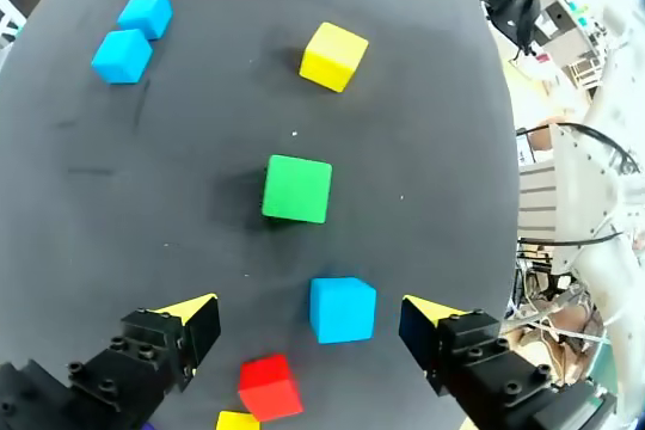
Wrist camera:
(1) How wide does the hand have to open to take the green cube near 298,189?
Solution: It's about 3.1 cm across.
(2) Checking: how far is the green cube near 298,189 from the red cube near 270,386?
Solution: Estimated: 10.9 cm.
